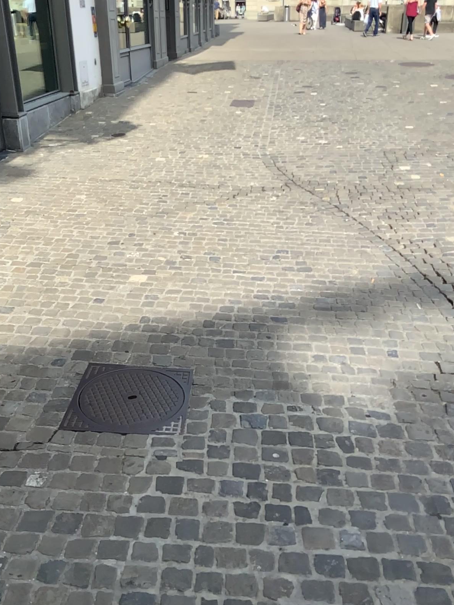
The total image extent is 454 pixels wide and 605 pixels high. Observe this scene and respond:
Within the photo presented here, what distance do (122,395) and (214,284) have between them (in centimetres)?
131

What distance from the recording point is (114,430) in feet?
8.04

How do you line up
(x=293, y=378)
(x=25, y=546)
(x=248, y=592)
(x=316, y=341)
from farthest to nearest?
(x=316, y=341) → (x=293, y=378) → (x=25, y=546) → (x=248, y=592)

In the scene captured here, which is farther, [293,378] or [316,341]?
[316,341]

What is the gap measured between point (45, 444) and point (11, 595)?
70 cm

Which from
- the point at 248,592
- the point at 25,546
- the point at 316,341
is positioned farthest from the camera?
the point at 316,341

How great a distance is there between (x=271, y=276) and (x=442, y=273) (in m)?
1.17

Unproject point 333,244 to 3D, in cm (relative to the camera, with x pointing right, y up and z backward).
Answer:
(79, 43, -451)

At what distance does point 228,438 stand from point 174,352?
72 centimetres

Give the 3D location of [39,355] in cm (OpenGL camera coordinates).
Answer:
(-92, -26, -293)

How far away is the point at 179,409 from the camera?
2.60 metres

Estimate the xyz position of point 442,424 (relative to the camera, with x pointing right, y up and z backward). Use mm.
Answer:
(912, -517, -2572)

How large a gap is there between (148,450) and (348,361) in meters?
1.16

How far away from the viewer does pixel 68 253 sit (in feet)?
13.7

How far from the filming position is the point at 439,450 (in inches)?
94.9

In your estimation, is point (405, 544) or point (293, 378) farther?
point (293, 378)

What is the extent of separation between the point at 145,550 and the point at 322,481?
0.70 metres

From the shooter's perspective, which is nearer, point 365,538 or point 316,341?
point 365,538

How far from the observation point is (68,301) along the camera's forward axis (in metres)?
3.49

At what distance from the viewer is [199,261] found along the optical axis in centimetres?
412

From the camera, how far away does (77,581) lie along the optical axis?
1.77 metres

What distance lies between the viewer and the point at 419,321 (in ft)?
11.3

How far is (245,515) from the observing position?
6.71 feet
